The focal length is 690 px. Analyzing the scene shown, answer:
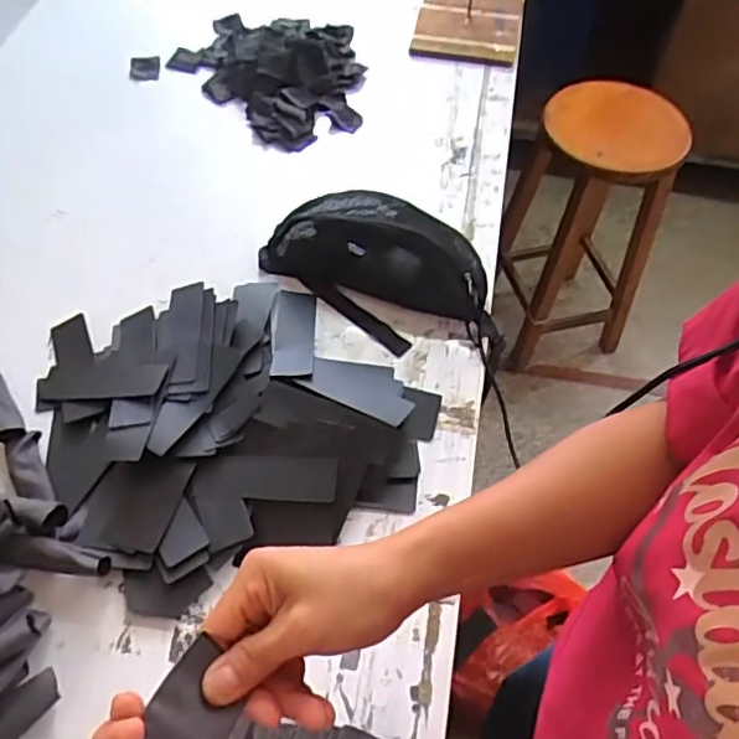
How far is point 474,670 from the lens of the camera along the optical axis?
122.5cm

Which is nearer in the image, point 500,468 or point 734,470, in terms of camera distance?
point 734,470

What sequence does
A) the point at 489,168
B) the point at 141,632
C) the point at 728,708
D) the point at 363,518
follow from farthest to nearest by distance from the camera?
the point at 489,168
the point at 363,518
the point at 141,632
the point at 728,708

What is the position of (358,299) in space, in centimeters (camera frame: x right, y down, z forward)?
(-1.3, -8.9, 88.4)

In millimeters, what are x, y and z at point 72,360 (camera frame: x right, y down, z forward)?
(-352, -11, 822)

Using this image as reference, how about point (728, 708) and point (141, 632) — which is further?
point (141, 632)

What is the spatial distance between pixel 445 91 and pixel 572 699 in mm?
955

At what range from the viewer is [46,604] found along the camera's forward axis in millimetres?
664

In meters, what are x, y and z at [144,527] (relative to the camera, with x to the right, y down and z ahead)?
(-0.226, 0.159, 0.696)

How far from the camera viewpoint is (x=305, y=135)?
3.504 ft

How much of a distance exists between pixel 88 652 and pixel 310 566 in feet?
1.242

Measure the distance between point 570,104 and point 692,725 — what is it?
129.0 cm

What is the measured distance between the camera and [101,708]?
0.612m

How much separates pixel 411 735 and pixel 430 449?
0.937ft

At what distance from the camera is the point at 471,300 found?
34.00 inches

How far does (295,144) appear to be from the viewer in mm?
1047

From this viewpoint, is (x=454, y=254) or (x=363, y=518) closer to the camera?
(x=363, y=518)

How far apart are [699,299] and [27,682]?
6.282ft

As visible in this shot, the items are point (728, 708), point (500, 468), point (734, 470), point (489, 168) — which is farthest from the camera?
point (500, 468)

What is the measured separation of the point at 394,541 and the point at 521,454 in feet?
4.371

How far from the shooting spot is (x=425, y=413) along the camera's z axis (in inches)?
30.77

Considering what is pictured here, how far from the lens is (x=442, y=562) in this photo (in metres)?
0.392

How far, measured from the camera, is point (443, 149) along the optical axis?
3.515 feet
